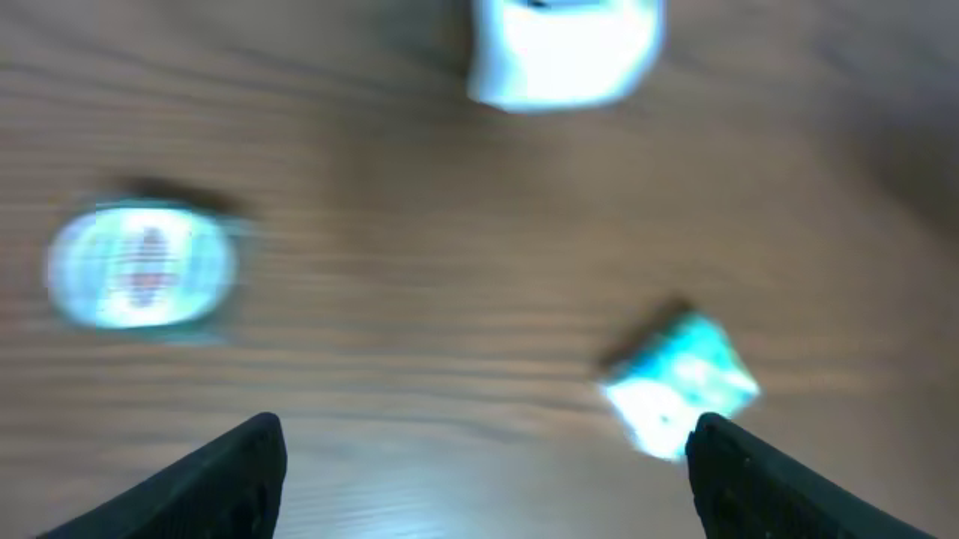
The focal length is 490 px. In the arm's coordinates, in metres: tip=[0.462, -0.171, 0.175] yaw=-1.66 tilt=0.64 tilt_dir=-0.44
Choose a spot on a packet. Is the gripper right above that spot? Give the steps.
Packet: pixel (682, 385)
Spot straight below the gripper: (398, 375)
Gap right in the image ≈ 0.169 m
Gap up in the image ≈ -0.007 m
Image right, in the arm's axes = (cos(yaw), sin(yaw)) = (cos(-1.66), sin(-1.66)) = (-0.089, -0.996)
Image up, in the arm's axes = (-sin(yaw), cos(yaw)) = (0.996, -0.089)
Move = gap right · image right + gap up · image up = 0.169 · (-0.089, -0.996) + (-0.007) · (0.996, -0.089) = (-0.022, -0.168) m
Goal = tip + move = (0.462, -0.171) + (-0.022, -0.168) = (0.440, -0.339) m
Distance to move = √((-0.022)² + (-0.168)²) = 0.169 m
Lined up (within 0.02 m)? 0.169 ≥ 0.02, so no
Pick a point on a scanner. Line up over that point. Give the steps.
Scanner: pixel (562, 53)
Spot straight below the gripper: (398, 375)
Gap right in the image ≈ 0.072 m
Gap up in the image ≈ 0.164 m
Image right, in the arm's axes = (cos(yaw), sin(yaw)) = (cos(-1.66), sin(-1.66)) = (-0.089, -0.996)
Image up, in the arm's axes = (-sin(yaw), cos(yaw)) = (0.996, -0.089)
Move = gap right · image right + gap up · image up = 0.072 · (-0.089, -0.996) + 0.164 · (0.996, -0.089) = (0.157, -0.086) m
Goal = tip + move = (0.462, -0.171) + (0.157, -0.086) = (0.619, -0.257) m
Distance to move = √(0.157² + (-0.086)²) = 0.179 m
Lined up already (within 0.02 m)? 0.179 ≥ 0.02, so no
